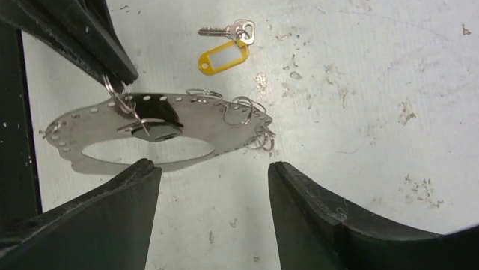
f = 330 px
Input: From fingertips to the yellow tag located at (228, 55), what's the distance (centimetres)? Leave out the unit.
Output: 18.1
